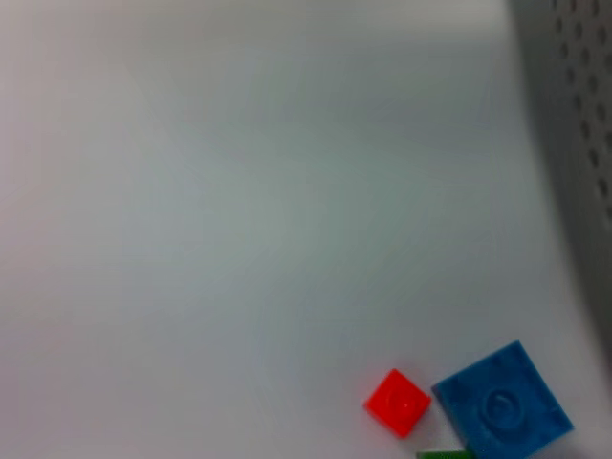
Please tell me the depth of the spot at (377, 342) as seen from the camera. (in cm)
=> 19.5 centimeters
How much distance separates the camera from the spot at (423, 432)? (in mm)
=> 185 millimeters
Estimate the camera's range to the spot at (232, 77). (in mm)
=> 230 millimeters
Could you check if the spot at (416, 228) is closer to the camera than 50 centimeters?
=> yes
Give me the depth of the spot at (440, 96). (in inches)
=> 9.1 inches
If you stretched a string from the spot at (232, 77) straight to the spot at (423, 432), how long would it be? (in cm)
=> 14.8 centimeters
